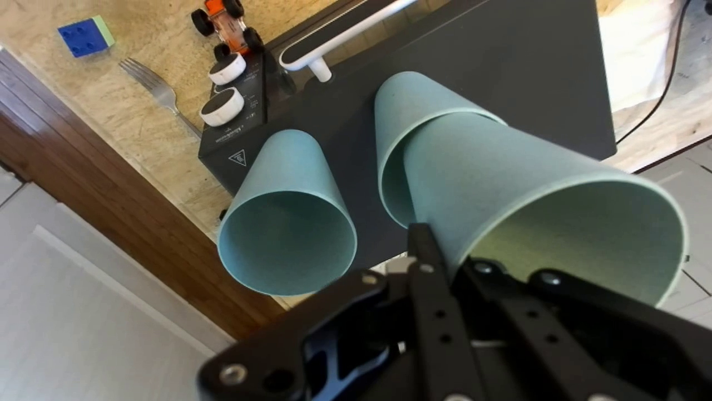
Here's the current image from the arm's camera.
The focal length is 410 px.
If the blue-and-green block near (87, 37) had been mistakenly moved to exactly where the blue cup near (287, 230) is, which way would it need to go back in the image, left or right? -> left
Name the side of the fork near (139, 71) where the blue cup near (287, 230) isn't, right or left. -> left
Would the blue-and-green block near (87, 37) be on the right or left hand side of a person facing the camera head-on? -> right
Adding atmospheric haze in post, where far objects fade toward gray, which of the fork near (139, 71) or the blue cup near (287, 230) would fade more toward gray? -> the fork
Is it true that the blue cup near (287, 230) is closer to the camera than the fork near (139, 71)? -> yes
